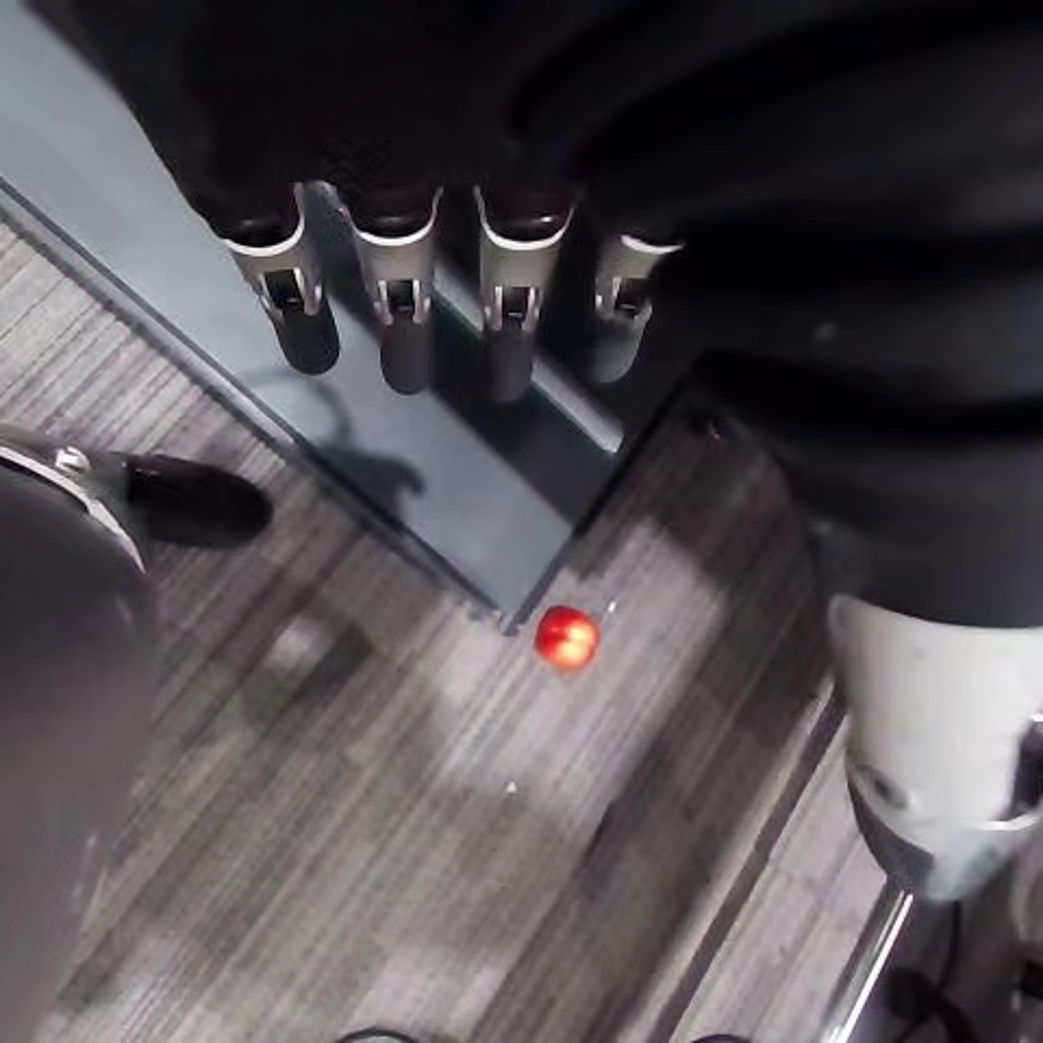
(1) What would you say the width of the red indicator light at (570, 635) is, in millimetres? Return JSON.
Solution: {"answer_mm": 58}
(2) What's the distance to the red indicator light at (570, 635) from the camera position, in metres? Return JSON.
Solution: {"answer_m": 0.61}
